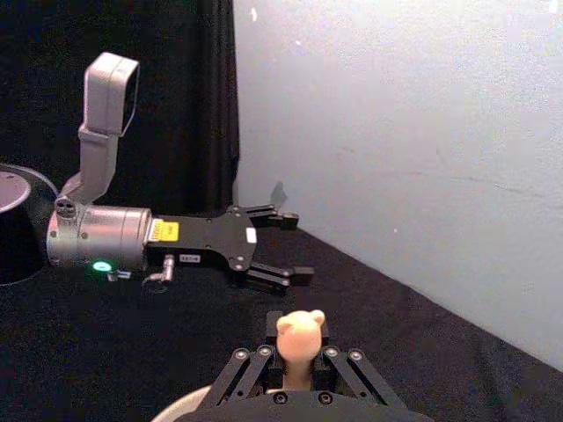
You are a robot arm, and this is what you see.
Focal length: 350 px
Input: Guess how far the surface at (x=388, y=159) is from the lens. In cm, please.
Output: 53 centimeters
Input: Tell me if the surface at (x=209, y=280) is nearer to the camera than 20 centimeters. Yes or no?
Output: no
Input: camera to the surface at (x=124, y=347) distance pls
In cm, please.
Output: 36 centimeters
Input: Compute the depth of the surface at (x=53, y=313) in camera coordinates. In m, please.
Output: 0.41 meters
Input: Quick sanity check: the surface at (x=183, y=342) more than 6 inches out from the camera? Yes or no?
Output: yes
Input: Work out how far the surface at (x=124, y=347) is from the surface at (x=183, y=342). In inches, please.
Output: 2 inches
